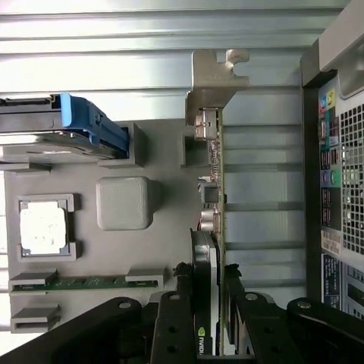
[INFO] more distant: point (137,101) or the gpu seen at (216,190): point (137,101)
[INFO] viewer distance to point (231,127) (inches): 12.1
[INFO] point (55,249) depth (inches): 11.5
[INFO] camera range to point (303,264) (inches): 11.9
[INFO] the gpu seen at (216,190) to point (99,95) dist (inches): 8.3
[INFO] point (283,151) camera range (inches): 12.0
